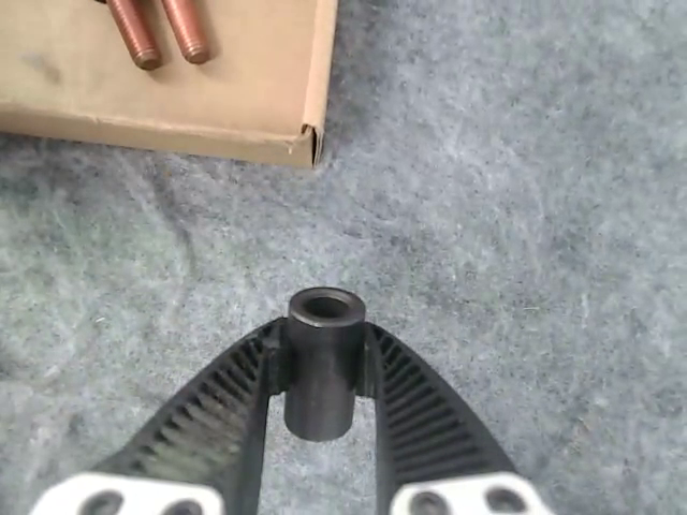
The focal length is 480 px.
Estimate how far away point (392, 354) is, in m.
0.117
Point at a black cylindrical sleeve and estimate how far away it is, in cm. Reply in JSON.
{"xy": [323, 376], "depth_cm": 12.0}
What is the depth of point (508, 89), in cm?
18.2
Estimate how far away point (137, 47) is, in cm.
16.7
